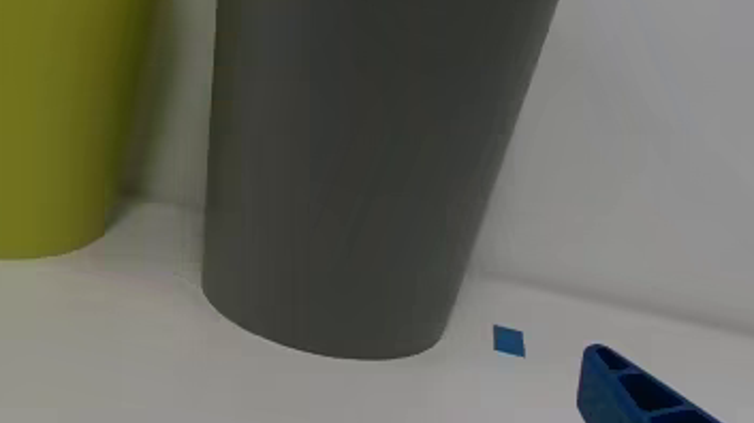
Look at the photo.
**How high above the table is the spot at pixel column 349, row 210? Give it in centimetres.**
Approximately 8.9 centimeters

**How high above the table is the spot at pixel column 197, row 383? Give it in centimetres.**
Approximately 0.0 centimeters

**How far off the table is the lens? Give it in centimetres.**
Approximately 22.5 centimeters

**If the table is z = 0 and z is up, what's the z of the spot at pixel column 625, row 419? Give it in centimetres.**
Approximately 16.0 centimeters

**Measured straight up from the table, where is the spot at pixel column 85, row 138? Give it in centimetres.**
Approximately 7.8 centimeters

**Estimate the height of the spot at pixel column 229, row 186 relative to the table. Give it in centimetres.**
Approximately 7.9 centimeters

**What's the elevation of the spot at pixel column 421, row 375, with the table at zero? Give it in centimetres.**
Approximately 0.0 centimeters

